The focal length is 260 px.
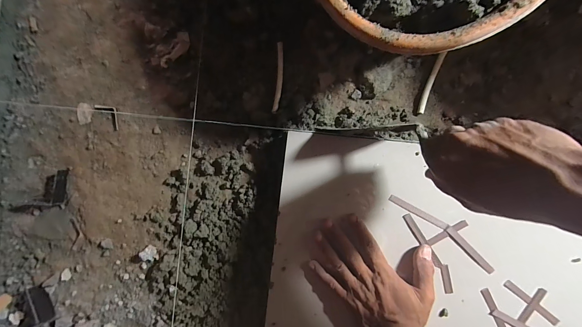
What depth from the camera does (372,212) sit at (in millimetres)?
380

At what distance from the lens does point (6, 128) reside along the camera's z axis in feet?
1.688

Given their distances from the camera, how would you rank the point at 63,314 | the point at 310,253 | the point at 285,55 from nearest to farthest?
the point at 310,253
the point at 285,55
the point at 63,314

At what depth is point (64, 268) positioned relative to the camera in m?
0.513

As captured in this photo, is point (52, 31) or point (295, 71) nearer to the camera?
point (295, 71)

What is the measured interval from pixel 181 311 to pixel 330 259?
0.977 feet

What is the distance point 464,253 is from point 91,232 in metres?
0.643

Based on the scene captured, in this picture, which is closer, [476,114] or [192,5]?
[476,114]

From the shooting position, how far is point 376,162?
38.4 cm

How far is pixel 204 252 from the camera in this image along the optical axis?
0.471m

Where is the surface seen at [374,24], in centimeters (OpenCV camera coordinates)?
(8.1, -13.6, 25.7)

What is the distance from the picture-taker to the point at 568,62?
383 millimetres

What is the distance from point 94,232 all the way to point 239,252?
29.6cm

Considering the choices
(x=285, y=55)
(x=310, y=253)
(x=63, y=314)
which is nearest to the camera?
(x=310, y=253)

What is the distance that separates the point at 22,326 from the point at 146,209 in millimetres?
358

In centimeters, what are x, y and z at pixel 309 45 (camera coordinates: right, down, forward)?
(3.2, -20.2, 44.9)

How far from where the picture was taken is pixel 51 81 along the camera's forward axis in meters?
0.512

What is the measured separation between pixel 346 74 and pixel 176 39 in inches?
12.62

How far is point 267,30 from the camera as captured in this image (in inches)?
17.76

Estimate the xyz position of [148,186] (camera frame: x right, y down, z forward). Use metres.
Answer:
(-0.269, 0.044, 0.497)

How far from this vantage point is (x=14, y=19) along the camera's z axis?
511 mm

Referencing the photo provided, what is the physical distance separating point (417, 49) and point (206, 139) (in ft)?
1.198

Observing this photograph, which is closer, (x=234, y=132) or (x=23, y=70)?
(x=234, y=132)
